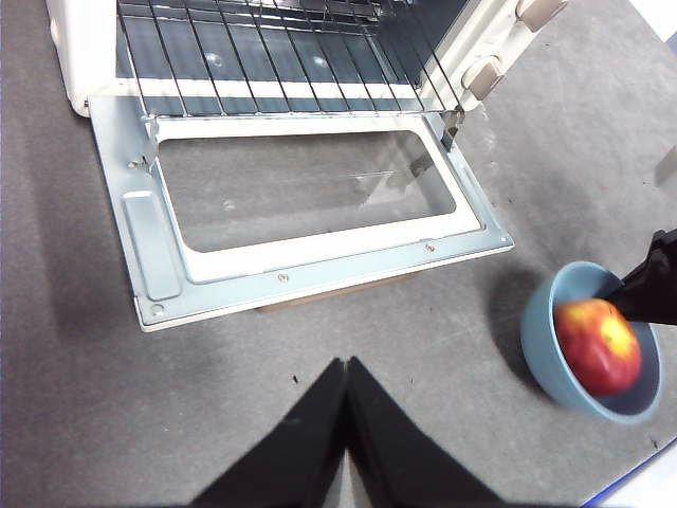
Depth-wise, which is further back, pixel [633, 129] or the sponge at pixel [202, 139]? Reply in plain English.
There isn't a sponge in this view.
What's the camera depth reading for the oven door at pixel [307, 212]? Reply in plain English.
About 39.6 cm from the camera.
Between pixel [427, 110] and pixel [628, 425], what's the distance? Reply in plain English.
My estimate is 33.3 cm.
